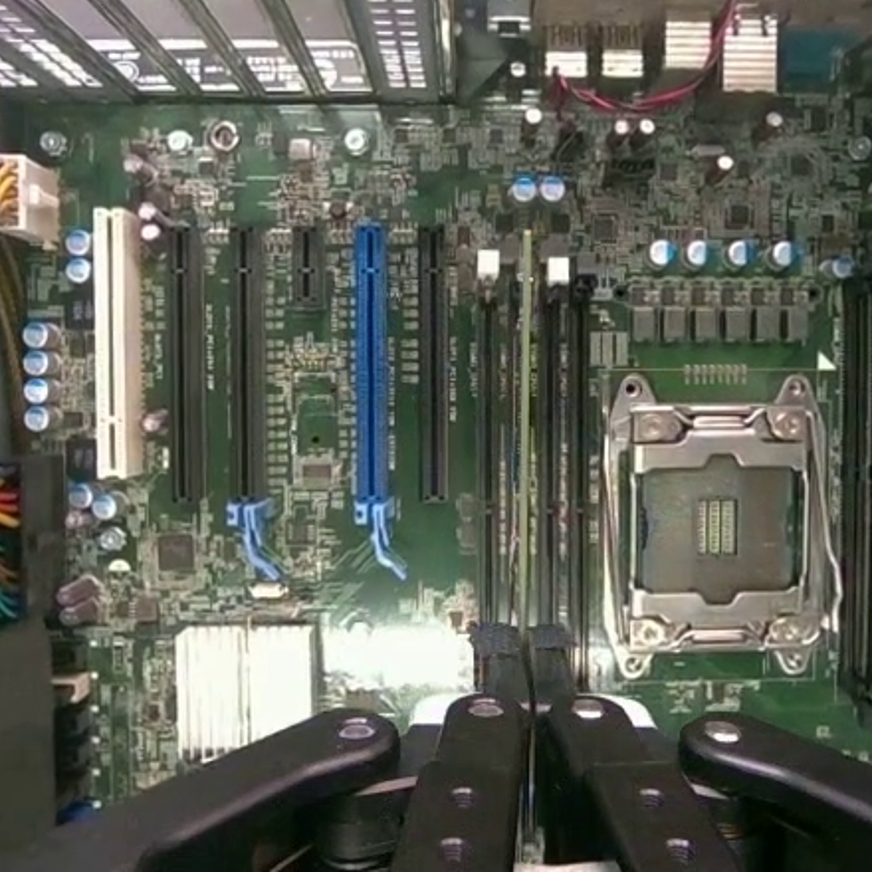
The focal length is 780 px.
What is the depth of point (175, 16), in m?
0.201
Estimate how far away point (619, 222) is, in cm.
26.5
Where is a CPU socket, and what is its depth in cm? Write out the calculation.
Pixel: (720, 559)
Edge pixels: (717, 405), (723, 648)
Span in the image = sqrt((723 - 717)^2 + (648 - 405)^2) = 243 px
Real span: about 8.3 cm
Distance = focal length * real span / span in the image = 780 * 8.3 / 243 = 26.6 cm
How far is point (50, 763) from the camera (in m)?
0.239
